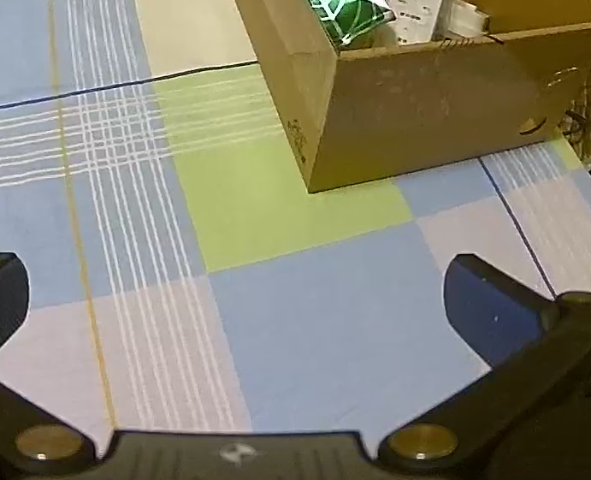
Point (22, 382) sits 30.7 centimeters from the camera.
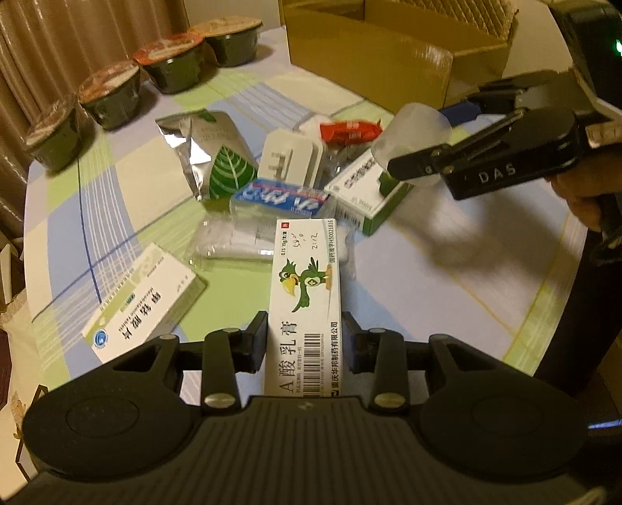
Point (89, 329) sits 18.5 centimeters from the camera.
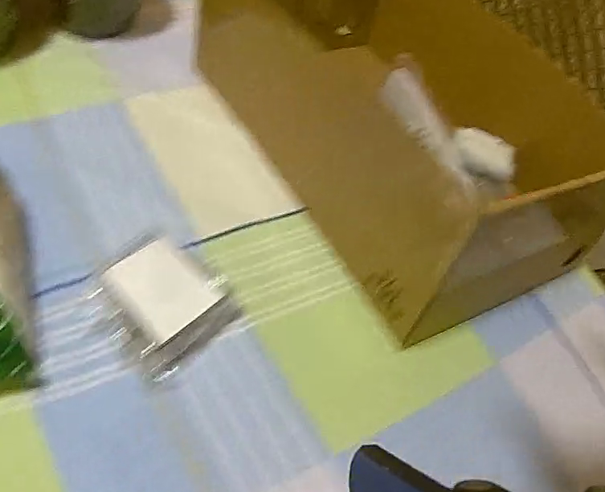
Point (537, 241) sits 33.3 centimeters from the camera.
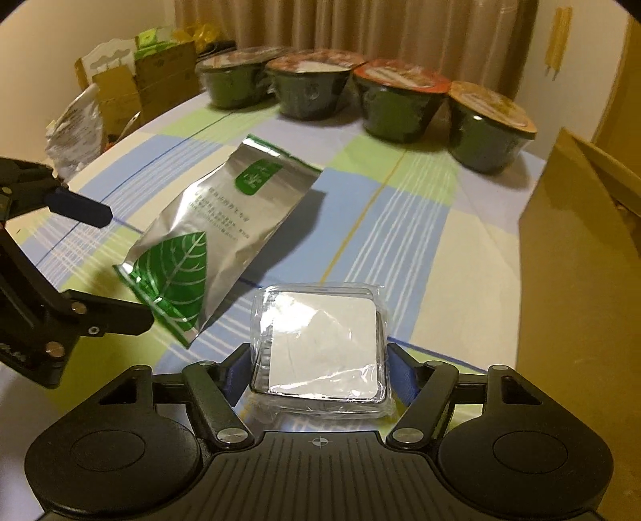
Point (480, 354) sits 16.5 centimeters from the camera.
